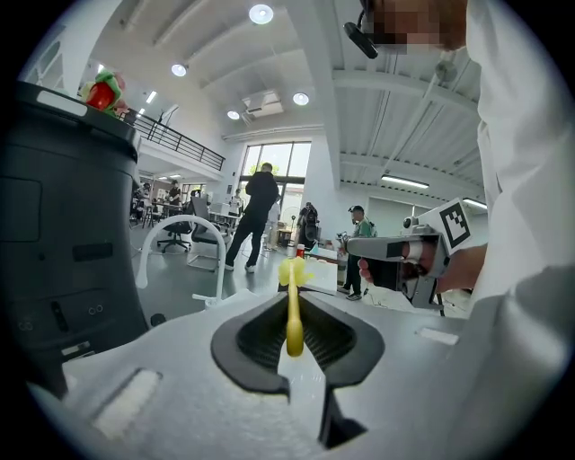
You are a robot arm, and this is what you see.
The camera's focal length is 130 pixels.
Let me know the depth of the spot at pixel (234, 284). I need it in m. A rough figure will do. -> 1.6 meters
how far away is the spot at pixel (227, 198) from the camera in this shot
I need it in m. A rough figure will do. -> 5.7 meters
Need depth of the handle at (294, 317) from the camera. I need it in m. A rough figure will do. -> 0.1 meters
